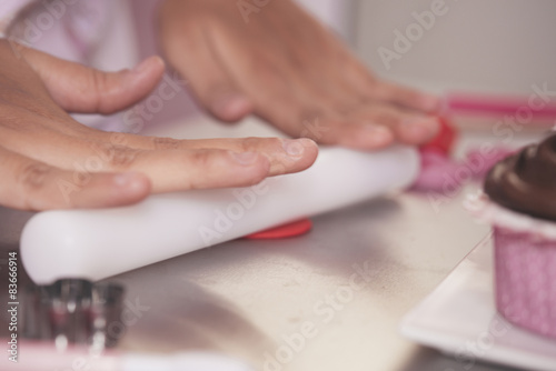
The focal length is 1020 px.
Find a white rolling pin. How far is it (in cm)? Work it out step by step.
Pixel: (205, 217)
Edge pixels: (25, 260), (418, 163)
Size in pixels = √((418 − 25)² + (260 − 163)²) = 405 px
True size ≈ 16.3 cm
Depth = focal length × true size ÷ size in pixels = 1020 × 16.3 ÷ 405 = 41.1 cm
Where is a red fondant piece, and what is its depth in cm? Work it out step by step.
Pixel: (284, 231)
Edge pixels: (246, 238), (311, 224)
Size in pixels = √((311 − 246)² + (238 − 224)²) = 66 px
True size ≈ 3.0 cm
Depth = focal length × true size ÷ size in pixels = 1020 × 3.0 ÷ 66 = 46.4 cm
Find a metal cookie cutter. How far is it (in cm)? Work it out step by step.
Pixel: (73, 313)
Edge pixels: (22, 311), (120, 314)
Size in pixels = √((120 − 22)² + (314 − 311)²) = 98 px
True size ≈ 3.2 cm
Depth = focal length × true size ÷ size in pixels = 1020 × 3.2 ÷ 98 = 33.3 cm
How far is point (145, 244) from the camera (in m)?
0.39
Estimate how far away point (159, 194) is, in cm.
40.3
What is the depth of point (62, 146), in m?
0.42
